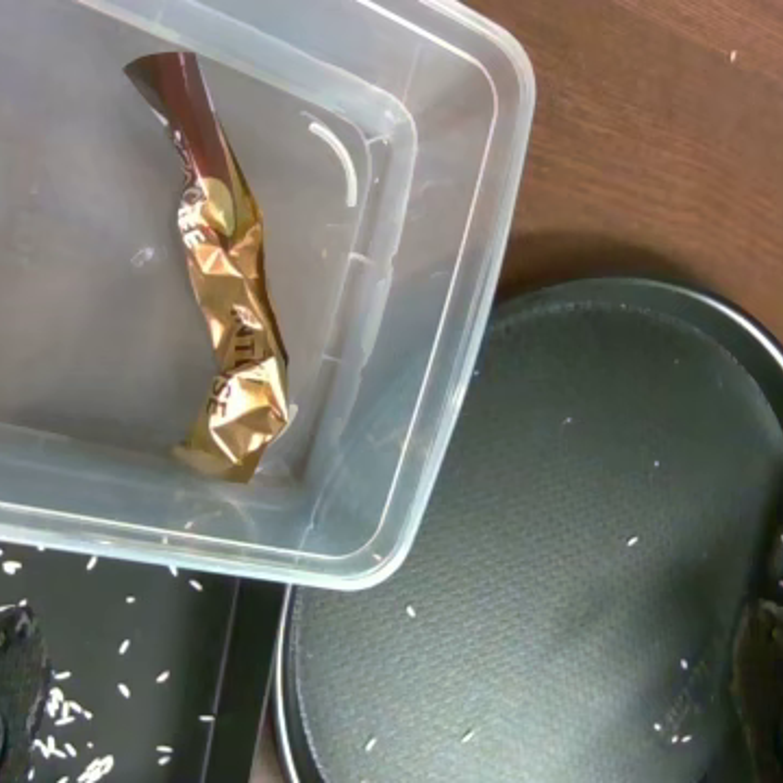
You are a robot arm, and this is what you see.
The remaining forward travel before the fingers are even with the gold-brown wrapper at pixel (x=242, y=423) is 17.3 cm.
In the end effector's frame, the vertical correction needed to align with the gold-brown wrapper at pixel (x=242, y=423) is 6.0 cm down.
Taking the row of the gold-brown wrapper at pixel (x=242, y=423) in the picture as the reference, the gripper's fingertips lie below it.
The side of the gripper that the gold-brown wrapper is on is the left.
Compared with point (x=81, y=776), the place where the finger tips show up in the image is higher.
